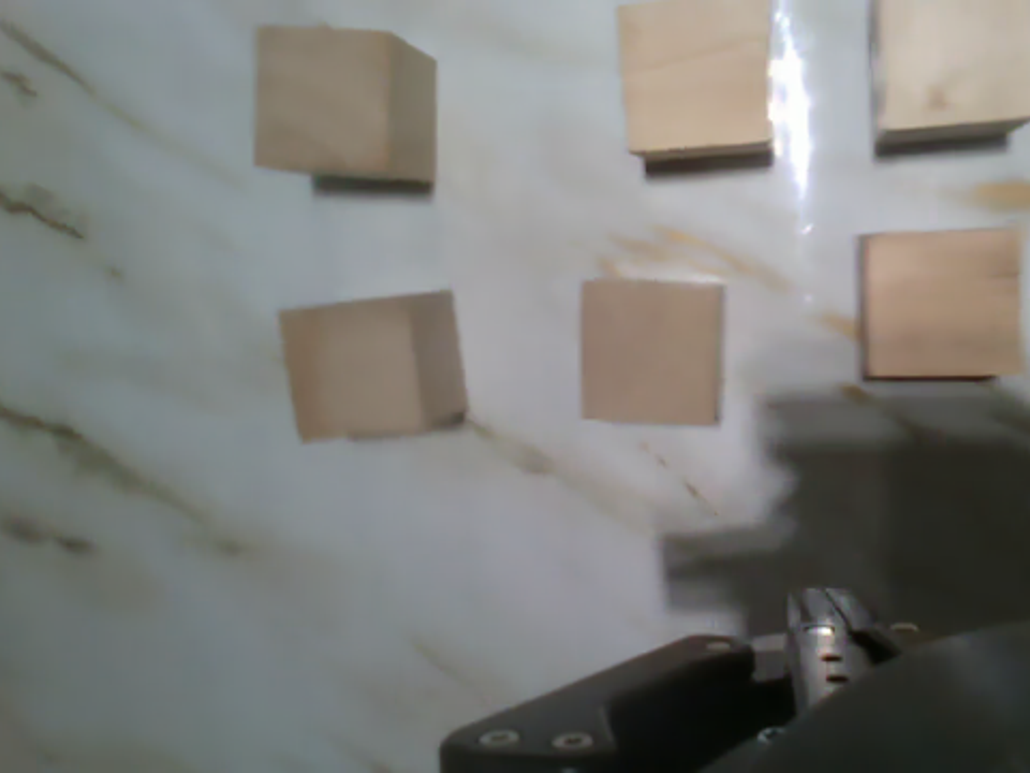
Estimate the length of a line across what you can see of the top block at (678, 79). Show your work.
True span ≈ 4.8 cm
Edges: (624, 81), (767, 78)
Apparent span = √((767 - 624)² + (81 - 78)²) = 143 px
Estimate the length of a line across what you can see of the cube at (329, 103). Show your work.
True span ≈ 6.4 cm
Edges: (256, 101), (434, 107)
Apparent span = √((434 - 256)² + (107 - 101)²) = 178 px
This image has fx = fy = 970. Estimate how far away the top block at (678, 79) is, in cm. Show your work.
Depth = focal length × true span / apparent span = 970 × 4.8 / 143 = 32.6 cm
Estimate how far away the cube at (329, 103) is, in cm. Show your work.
Depth = focal length × true span / apparent span = 970 × 6.4 / 178 = 34.9 cm
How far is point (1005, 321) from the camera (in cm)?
32.5
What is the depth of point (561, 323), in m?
0.39
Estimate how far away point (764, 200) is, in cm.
37.6
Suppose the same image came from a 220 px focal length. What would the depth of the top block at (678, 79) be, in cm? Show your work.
Depth = focal length × true span / apparent span = 220 × 4.8 / 143 = 7.4 cm
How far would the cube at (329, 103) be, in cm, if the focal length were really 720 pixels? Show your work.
Depth = focal length × true span / apparent span = 720 × 6.4 / 178 = 25.9 cm
